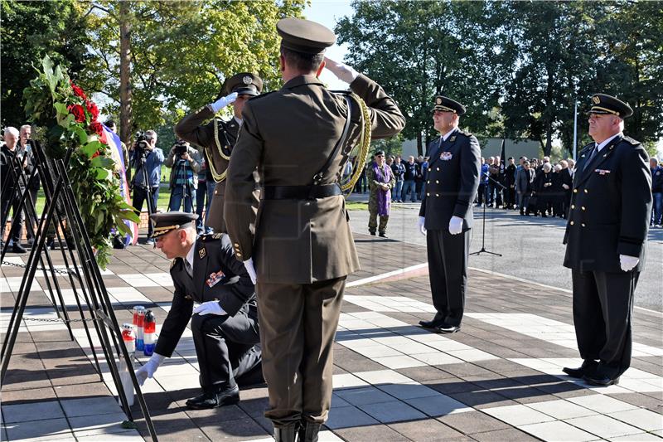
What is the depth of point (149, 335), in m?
5.902
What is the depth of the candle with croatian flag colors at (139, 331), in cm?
590.6
